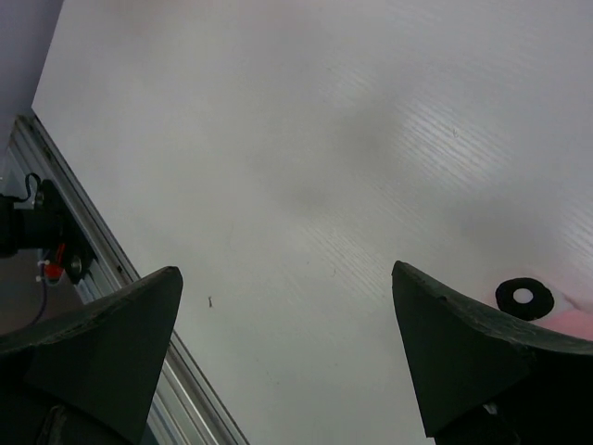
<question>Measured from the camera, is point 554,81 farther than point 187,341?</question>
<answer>nope</answer>
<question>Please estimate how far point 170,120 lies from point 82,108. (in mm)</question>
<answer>About 226 mm apart.</answer>
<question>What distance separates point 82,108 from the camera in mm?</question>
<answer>Looks like 568 mm.</answer>
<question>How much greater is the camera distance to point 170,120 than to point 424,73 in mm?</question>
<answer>169 mm.</answer>
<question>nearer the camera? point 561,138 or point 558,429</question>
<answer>Point 558,429 is nearer the lens.</answer>
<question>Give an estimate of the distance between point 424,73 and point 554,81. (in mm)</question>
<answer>They're about 84 mm apart.</answer>
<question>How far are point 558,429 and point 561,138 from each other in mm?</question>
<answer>Roughly 228 mm in a straight line.</answer>
